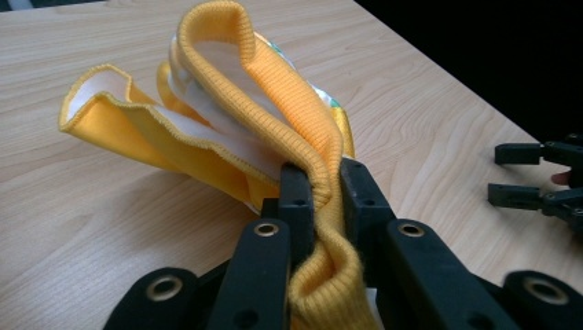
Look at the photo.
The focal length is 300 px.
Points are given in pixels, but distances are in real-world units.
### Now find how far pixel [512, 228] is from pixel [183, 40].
32.6 cm

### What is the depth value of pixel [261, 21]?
37.8 cm

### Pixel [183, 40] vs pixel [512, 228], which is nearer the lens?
pixel [183, 40]

